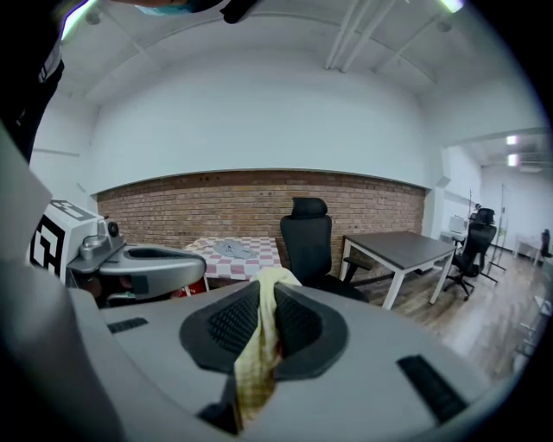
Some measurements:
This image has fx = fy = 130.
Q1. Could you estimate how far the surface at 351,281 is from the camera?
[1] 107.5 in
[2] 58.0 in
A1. [2]

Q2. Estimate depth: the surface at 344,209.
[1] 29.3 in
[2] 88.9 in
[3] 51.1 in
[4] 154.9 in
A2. [3]

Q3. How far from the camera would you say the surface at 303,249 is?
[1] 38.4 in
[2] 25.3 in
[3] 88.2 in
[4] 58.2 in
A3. [1]

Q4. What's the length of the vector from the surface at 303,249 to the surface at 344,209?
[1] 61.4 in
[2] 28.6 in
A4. [2]

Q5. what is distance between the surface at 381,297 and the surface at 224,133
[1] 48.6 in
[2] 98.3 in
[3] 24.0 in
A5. [2]

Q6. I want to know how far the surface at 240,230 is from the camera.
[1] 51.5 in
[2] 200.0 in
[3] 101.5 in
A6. [1]

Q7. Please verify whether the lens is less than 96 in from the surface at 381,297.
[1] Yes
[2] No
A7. [1]

